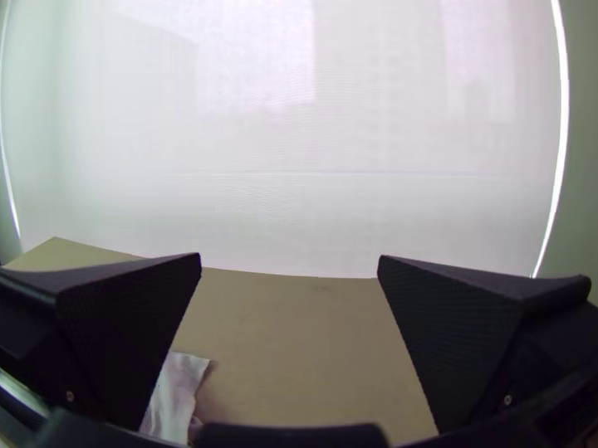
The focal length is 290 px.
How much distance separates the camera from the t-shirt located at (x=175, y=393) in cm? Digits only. 30.1
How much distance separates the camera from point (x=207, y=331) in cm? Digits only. 42.6
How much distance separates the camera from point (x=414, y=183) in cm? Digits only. 53.0
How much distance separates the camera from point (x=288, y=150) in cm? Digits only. 53.7
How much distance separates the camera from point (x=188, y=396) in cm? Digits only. 30.1
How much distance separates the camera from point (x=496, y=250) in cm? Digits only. 56.0
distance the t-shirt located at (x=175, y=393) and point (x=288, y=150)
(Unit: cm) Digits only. 46.0
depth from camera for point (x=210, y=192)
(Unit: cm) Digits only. 58.8
